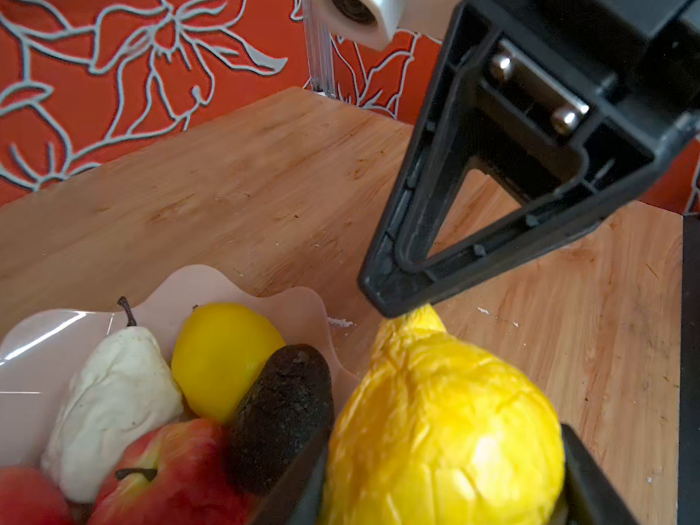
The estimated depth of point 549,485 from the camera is 6.9 cm.
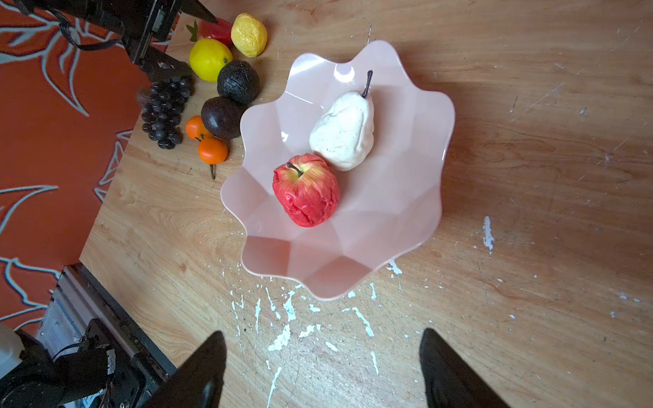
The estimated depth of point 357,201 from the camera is 28.6 cm.
